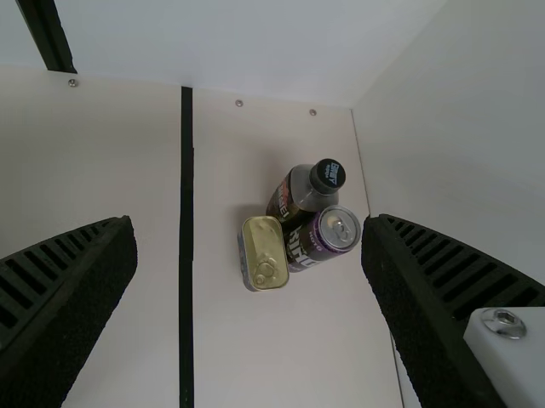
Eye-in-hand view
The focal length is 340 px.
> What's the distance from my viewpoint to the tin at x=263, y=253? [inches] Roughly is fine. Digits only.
18
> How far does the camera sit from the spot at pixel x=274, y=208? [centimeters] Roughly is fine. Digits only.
47
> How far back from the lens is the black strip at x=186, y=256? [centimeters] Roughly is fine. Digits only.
46
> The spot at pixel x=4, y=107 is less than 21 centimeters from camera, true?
no
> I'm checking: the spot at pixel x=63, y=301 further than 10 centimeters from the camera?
no
